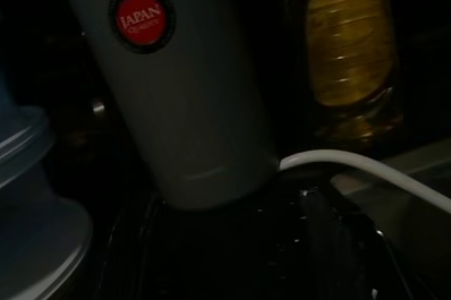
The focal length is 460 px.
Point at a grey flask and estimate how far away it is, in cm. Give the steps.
Position in the image: (162, 53)
Endpoints: (105, 75), (235, 14)
Apparent size = √((235 − 105)² + (75 − 14)²) = 144 px
Actual size ≈ 10.9 cm
Distance from the camera = focal length × actual size ÷ apparent size = 460 × 10.9 ÷ 144 = 34.8 cm
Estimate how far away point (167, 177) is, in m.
0.378
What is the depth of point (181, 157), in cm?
36.2
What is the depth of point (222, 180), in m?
0.367
